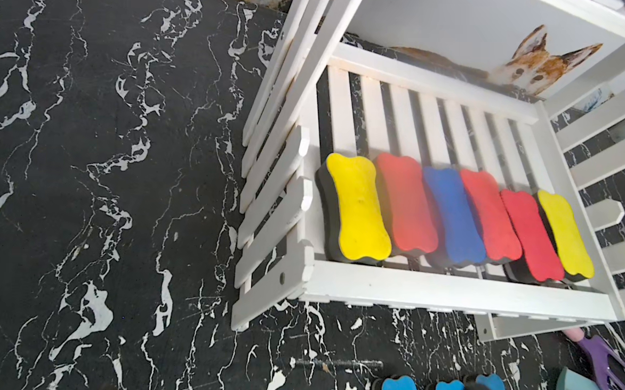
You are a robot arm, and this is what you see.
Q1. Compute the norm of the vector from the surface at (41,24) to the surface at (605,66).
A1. 22.0 inches

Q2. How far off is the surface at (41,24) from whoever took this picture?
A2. 14.4 inches

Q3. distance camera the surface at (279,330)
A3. 13.0 inches

